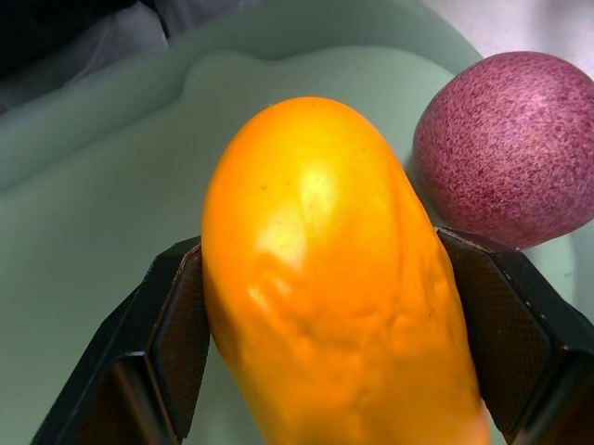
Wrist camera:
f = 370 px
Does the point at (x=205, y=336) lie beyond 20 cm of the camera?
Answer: Nope.
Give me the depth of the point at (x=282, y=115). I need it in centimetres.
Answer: Around 7.6 cm.
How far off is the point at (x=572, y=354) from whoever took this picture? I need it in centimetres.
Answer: Around 5.5 cm.
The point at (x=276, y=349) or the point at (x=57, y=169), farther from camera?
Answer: The point at (x=57, y=169).
